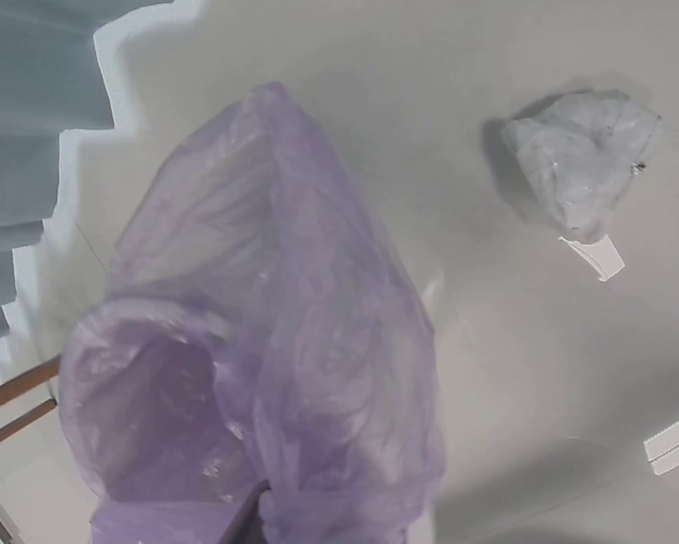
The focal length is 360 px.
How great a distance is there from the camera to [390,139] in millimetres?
320

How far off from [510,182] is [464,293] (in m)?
0.109

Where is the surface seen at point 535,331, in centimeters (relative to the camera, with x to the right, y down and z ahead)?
(18.9, 5.4, 31.8)

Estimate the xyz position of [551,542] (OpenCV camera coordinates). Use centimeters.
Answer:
(28.2, 33.5, 34.4)

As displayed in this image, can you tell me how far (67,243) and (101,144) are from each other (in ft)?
0.616

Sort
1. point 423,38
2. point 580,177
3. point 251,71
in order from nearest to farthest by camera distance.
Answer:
point 580,177 → point 423,38 → point 251,71

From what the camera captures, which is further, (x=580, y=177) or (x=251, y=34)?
(x=251, y=34)

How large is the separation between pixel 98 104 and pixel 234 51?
0.175 m

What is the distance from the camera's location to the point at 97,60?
13.64 inches

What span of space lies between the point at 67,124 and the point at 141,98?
0.099 meters

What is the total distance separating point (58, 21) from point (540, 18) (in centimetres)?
50.0

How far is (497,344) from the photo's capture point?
33.1 cm

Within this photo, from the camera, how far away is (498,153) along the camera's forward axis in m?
0.296

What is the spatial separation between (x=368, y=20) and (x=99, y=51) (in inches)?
14.38

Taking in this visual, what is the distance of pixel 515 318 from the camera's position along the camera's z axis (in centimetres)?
32.2

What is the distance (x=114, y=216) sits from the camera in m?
0.434

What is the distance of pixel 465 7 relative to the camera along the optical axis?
26.8 centimetres

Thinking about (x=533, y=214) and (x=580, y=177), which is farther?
(x=533, y=214)

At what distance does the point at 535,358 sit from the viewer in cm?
32.2

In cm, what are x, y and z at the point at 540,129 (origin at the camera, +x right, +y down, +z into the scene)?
(15.0, -10.6, 24.0)

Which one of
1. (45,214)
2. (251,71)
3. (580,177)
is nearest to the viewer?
(580,177)

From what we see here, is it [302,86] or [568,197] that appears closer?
[568,197]

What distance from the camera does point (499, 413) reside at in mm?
341
